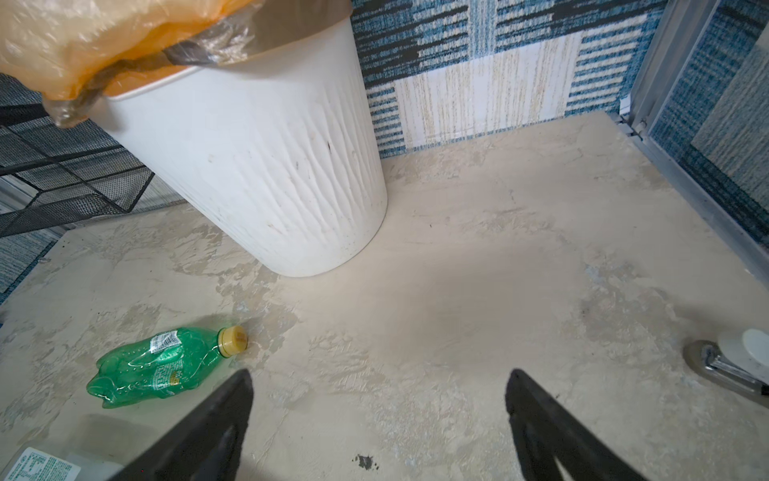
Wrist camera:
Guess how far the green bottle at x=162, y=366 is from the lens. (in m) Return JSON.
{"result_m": 0.302}
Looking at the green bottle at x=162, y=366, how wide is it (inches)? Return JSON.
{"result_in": 2.7}
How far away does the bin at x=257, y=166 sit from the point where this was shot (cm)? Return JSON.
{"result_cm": 22.6}
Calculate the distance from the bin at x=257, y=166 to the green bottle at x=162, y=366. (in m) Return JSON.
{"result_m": 0.248}
